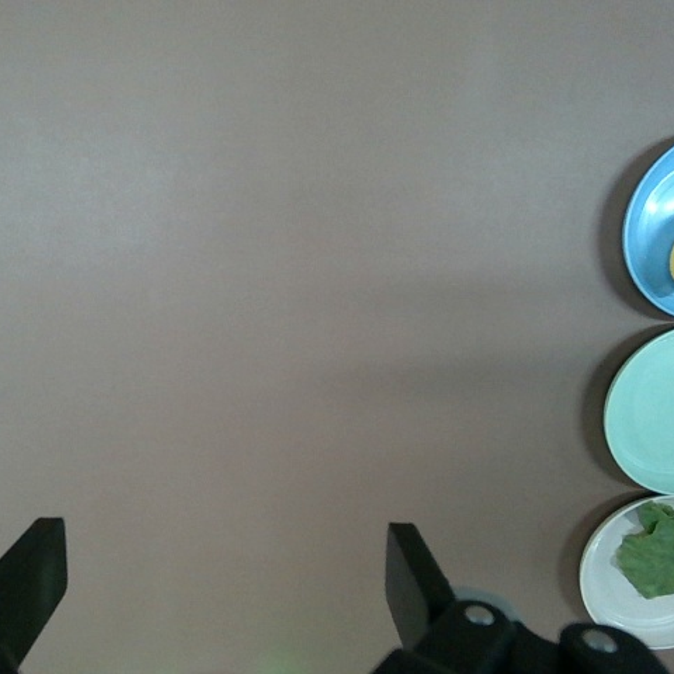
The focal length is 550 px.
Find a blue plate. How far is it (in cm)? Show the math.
Location: (670, 195)
Endpoints: (664, 155), (664, 311)
Size in the image = 311 - 155 = 156 px
Actual size ≈ 16.0 cm
Depth = focal length × actual size / size in the image = 550 × 16.0 / 156 = 56.4 cm
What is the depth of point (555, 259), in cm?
58.3
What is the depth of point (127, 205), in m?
0.573
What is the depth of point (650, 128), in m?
0.558
